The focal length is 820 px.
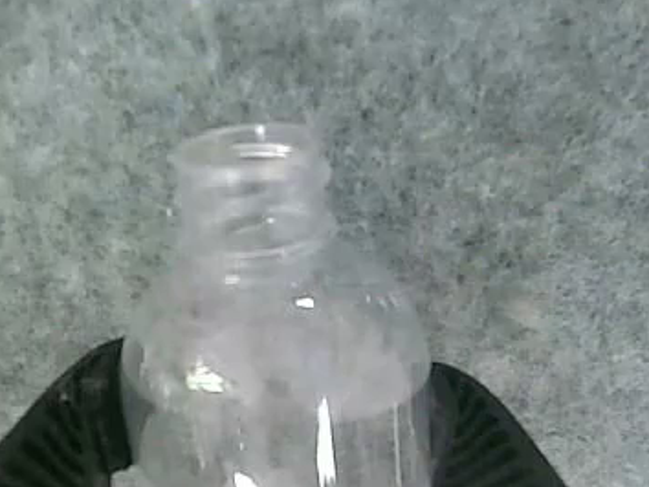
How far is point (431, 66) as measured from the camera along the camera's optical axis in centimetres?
13.1

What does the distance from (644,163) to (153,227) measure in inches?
3.24

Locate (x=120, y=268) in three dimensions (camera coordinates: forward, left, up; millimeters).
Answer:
(135, 34, -4)

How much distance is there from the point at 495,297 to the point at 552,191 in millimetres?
21

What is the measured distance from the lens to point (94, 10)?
0.12 meters

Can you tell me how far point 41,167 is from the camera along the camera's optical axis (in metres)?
0.13

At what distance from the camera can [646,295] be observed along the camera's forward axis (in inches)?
5.79

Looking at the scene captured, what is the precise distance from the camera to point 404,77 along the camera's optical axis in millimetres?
131

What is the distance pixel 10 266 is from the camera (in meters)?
0.13

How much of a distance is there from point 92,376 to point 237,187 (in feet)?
0.12

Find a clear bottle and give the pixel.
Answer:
(274, 447)

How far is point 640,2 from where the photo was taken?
0.432ft

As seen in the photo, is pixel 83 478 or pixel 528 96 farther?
pixel 528 96

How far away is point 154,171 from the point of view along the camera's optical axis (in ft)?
0.43

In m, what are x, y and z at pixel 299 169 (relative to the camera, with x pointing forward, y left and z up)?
(0.129, 0.004, 0.012)

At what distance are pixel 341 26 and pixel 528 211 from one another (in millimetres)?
44
